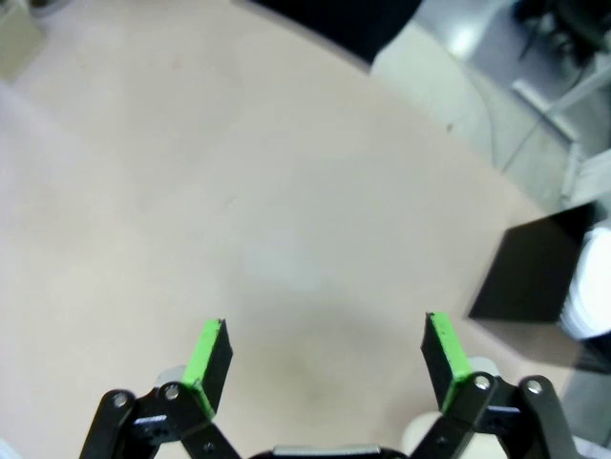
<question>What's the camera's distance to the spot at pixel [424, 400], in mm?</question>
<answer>314 mm</answer>
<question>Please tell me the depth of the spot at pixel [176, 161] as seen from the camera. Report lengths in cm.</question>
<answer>31.4 cm</answer>
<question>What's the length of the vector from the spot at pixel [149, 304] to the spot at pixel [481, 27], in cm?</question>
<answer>203.2 cm</answer>
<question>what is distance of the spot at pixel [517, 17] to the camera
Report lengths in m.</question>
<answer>1.529 m</answer>
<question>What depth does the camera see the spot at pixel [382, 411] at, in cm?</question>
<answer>30.7 cm</answer>
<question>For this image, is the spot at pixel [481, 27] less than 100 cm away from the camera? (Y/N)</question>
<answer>N</answer>
